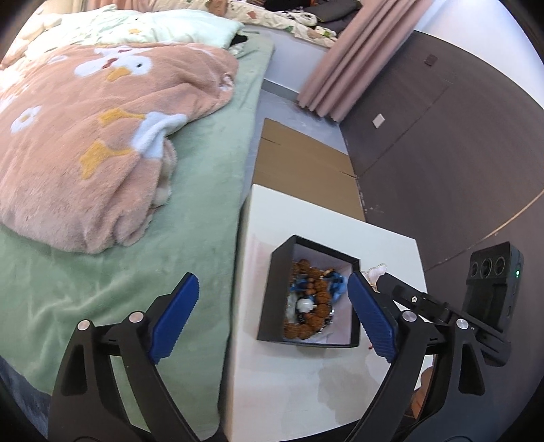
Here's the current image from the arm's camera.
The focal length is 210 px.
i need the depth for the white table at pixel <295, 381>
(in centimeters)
19.5 cm
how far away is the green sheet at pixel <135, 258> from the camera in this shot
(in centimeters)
19.6 cm
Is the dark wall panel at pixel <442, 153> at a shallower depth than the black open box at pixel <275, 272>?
No
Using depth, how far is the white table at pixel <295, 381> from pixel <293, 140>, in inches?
49.6 in
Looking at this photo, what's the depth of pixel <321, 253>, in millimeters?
249 mm
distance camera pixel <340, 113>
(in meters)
1.507 m
